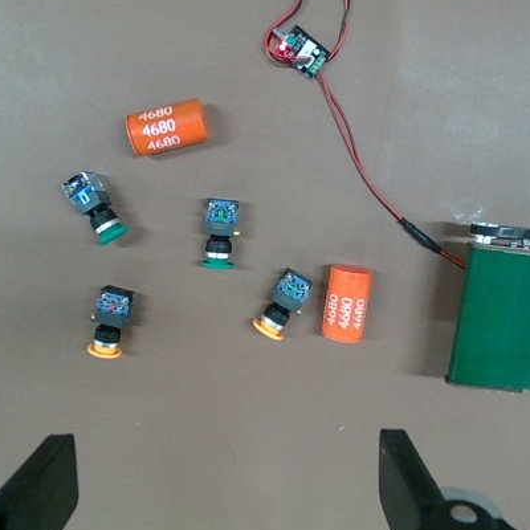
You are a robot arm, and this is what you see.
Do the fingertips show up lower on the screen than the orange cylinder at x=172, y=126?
yes
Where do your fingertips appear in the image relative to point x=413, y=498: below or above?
above
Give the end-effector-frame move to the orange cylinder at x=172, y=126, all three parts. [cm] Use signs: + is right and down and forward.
-8.5, -15.6, +38.5
